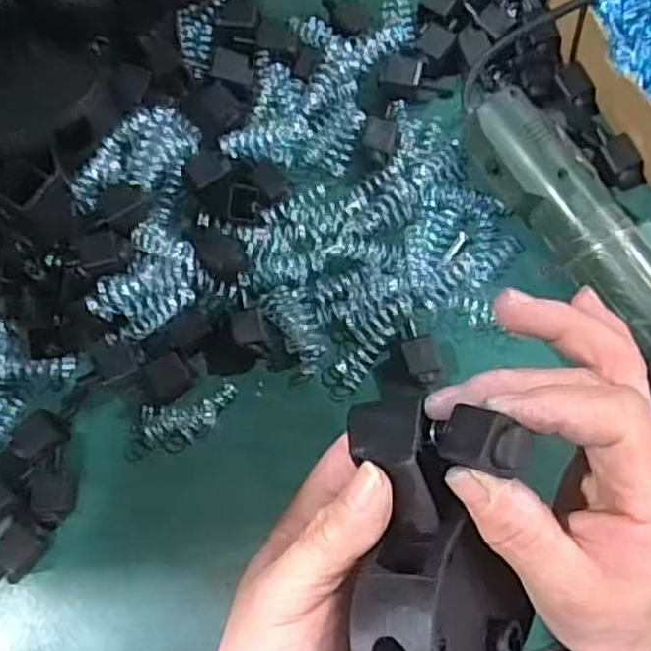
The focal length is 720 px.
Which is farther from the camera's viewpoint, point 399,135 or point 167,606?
point 399,135

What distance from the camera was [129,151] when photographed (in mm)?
423

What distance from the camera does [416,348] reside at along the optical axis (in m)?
0.386

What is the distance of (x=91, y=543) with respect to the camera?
384 mm

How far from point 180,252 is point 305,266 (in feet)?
0.227

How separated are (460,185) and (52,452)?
0.893 feet

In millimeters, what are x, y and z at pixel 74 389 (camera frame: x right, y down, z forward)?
(-138, 36, 405)

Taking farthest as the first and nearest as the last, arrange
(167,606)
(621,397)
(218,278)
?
(218,278) → (167,606) → (621,397)

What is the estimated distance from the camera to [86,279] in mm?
405

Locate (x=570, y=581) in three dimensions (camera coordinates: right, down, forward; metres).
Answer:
(0.081, 0.085, 0.227)

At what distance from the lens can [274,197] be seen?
1.371 ft

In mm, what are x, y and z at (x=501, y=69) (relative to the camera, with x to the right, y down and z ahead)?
(107, -153, 446)

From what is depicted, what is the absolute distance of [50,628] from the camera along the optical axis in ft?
1.218

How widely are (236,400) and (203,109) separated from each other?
0.168 m

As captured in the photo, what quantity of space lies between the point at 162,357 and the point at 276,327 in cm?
6.4

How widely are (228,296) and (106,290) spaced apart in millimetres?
64

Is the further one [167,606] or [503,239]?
[503,239]

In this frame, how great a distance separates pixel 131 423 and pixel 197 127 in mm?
175

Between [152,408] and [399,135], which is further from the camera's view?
[399,135]

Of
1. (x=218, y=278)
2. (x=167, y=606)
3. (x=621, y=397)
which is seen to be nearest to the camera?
(x=621, y=397)

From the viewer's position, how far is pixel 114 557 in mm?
382

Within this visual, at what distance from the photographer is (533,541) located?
22.7 centimetres

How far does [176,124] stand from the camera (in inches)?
17.03
